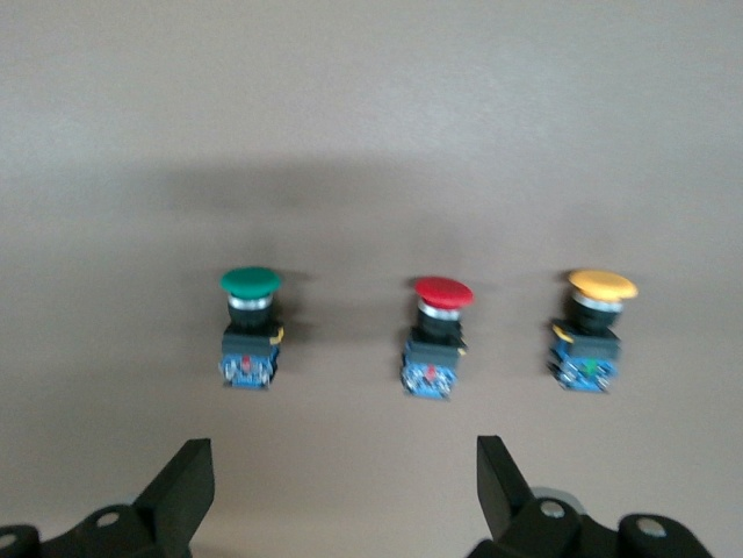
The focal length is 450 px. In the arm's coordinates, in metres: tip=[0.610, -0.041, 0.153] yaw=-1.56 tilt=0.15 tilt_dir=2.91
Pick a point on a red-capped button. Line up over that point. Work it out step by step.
Red-capped button: pixel (438, 337)
Where the gripper would land: (364, 308)
Gap right in the image ~ 0.049 m
Gap up in the image ~ -0.013 m
Image right, in the arm's axes = (cos(yaw), sin(yaw)) = (cos(-1.56), sin(-1.56)) = (0.011, -1.000)
Image up, in the arm's axes = (-sin(yaw), cos(yaw)) = (1.000, 0.011)
Move = gap right * image right + gap up * image up = 0.049 * (0.011, -1.000) + (-0.013) * (1.000, 0.011) = (-0.012, -0.049) m
New position = tip + move = (0.610, -0.041) + (-0.012, -0.049) = (0.598, -0.090) m
Length of the move = sqrt((-0.012)**2 + (-0.049)**2) = 0.050 m
Lined up before moving (within 0.02 m)? 0.050 >= 0.02, so no
